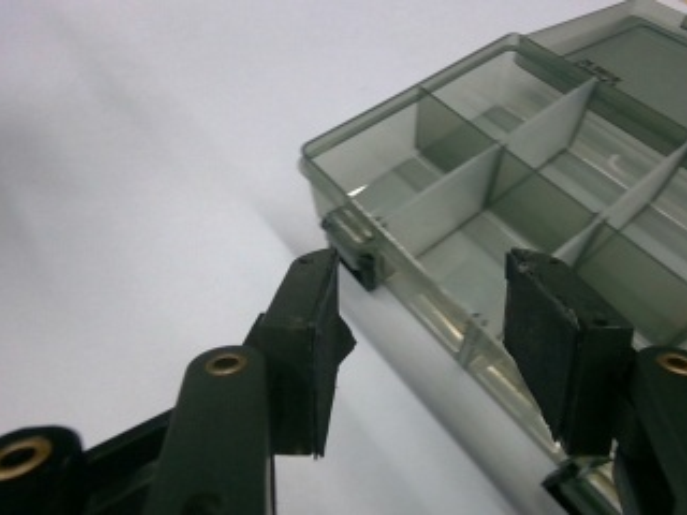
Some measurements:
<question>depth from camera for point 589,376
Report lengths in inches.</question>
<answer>Point 589,376 sits about 2.6 in away.</answer>
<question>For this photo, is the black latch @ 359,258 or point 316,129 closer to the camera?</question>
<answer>The black latch @ 359,258 sits closer.</answer>
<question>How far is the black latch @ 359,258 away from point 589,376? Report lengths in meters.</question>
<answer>I get 0.111 m.</answer>
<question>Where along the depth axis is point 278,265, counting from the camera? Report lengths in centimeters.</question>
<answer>Maybe 20.6 cm.</answer>
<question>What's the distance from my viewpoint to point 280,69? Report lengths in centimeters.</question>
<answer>About 28.2 cm.</answer>
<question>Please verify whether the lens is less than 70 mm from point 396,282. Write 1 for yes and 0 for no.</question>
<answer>0</answer>
